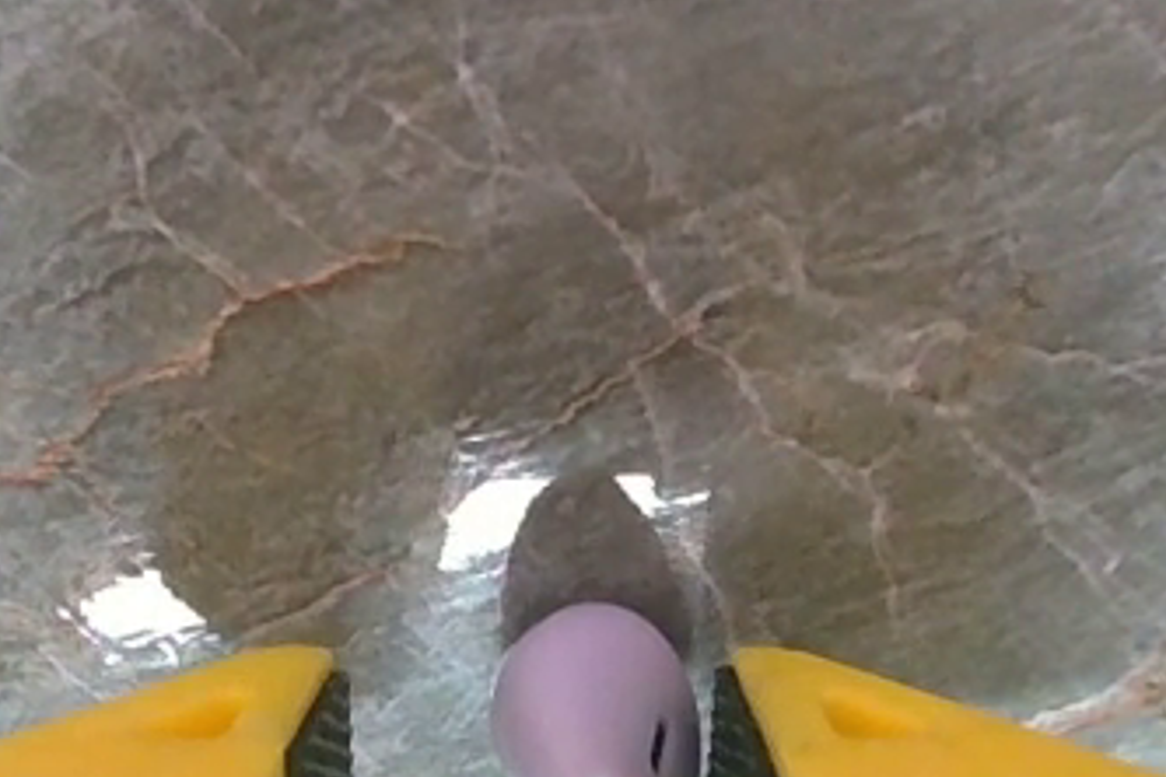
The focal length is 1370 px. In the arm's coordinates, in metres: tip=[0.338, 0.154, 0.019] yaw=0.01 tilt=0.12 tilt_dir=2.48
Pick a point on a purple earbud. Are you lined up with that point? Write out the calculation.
Purple earbud: at (604, 750)
Spot straight below the gripper: (534, 709)
Error right in the picture ≈ 0.005 m
Error up in the picture ≈ 0.003 m
Picture right, in the arm's axes = (cos(yaw), sin(yaw)) = (cos(0.01), sin(0.01)) = (1.000, 0.010)
Picture up, in the arm's axes = (-sin(yaw), cos(yaw)) = (-0.010, 1.000)
Move = error right × picture right + error up × picture up = 0.005 × (1.000, 0.010) + 0.003 × (-0.010, 1.000) = (0.005, 0.003) m
Target = tip + move = (0.338, 0.154) + (0.005, 0.003) = (0.343, 0.157) m
Length of the move = √(0.005² + 0.003²) = 0.006 m
Lined up (within 0.02 m)? 0.006 < 0.02, so yes
